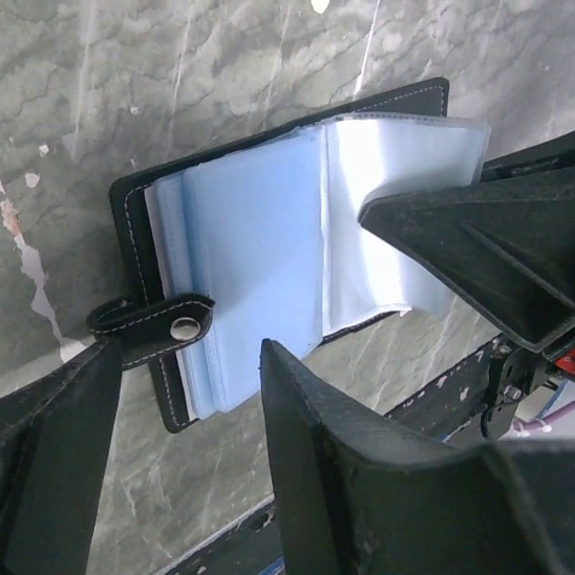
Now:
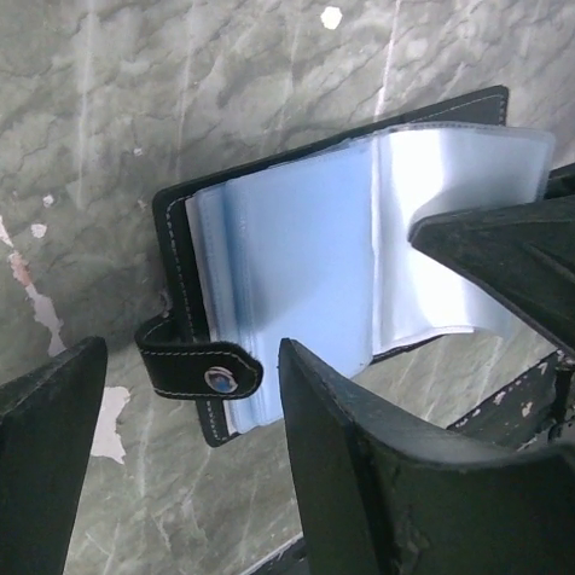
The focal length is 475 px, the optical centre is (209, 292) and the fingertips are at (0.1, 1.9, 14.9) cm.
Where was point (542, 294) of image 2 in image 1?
[477, 271]
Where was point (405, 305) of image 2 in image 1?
[352, 287]
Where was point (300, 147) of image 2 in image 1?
[277, 127]
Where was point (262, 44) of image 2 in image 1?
[257, 18]
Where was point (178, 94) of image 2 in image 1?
[176, 58]
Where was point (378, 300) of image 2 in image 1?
[328, 283]
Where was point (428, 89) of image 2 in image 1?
[400, 81]
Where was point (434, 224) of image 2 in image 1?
[382, 204]
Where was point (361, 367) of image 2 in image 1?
[310, 348]
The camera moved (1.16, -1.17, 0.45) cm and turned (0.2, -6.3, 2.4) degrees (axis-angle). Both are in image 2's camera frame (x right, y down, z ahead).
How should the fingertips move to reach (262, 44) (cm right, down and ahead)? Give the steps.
Same point in image 1: (257, 18)
Lens distortion: small
With the camera's turn undone = (257, 18) rotated by (-0.2, 6.3, -2.4) degrees = (299, 13)
Shift in x = 299 - 262 = 37 px
Pixels from centre = 299 - 209 = 90 px
Depth = (focal length × move right - pixels from centre × move ahead) / shift = (475 × 1.16 - 90 × 0.45) / 37 = (551 - 40.5) / 37 = 510.5 / 37 = 13.8 cm
Right of the camera = (x - centre x) × depth / focal length = (262 - 209) × 13.8 / 475 = 1.5 cm
Down from the camera = (y - centre y) × depth / focal length = (44 - 292) × 13.8 / 475 = -7.2 cm
Offset = (right, down, depth) - fingertips = (1.5, -7.2, 13.8) - (0.1, 1.9, 14.9) = (1.4, -9.1, -1.1) cm
Between the fingers? no
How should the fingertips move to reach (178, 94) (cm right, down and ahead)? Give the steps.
Same point in image 1: (176, 58)
Lens distortion: small
With the camera's turn undone = (176, 58) rotated by (-0.2, 6.3, -2.4) degrees = (219, 61)
Shift in x = 219 - 178 = 41 px
Pixels from centre = 219 - 209 = 10 px
Depth = (focal length × move right - pixels from centre × move ahead) / shift = (475 × 1.16 - 10 × 0.45) / 41 = (551 - 4.5) / 41 = 546.5 / 41 = 13.3 cm
Right of the camera = (x - centre x) × depth / focal length = (178 - 209) × 13.3 / 475 = -0.9 cm
Down from the camera = (y - centre y) × depth / focal length = (94 - 292) × 13.3 / 475 = -5.5 cm
Offset = (right, down, depth) - fingertips = (-0.9, -5.5, 13.3) - (0.1, 1.9, 14.9) = (-1.0, -7.4, -1.6) cm
Between the fingers? no
